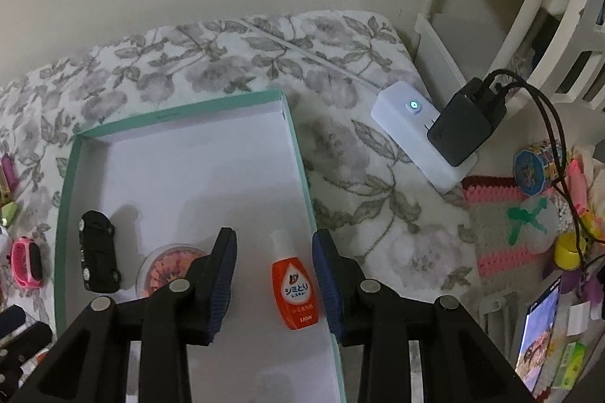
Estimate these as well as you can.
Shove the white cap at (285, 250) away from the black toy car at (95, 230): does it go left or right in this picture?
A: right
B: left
A
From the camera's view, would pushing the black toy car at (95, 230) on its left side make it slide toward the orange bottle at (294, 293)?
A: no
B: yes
B
